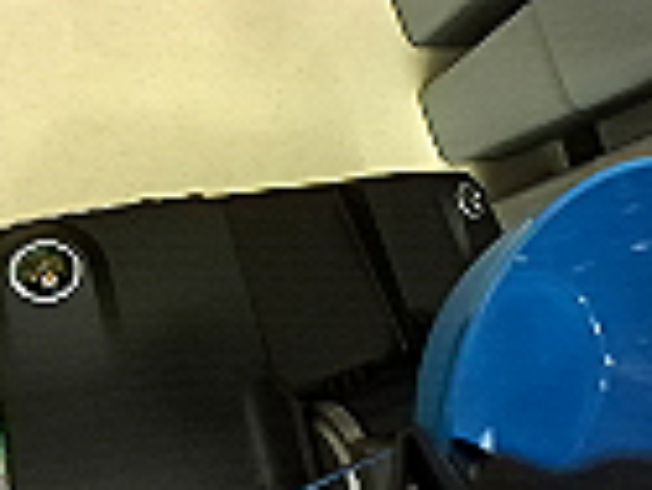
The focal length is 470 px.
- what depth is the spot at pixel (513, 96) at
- 0.896m
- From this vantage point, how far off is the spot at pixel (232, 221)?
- 0.569m
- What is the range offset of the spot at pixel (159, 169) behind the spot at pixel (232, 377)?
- 0.345m
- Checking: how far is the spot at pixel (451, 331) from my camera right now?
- 0.143m
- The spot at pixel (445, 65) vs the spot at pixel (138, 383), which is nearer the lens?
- the spot at pixel (138, 383)
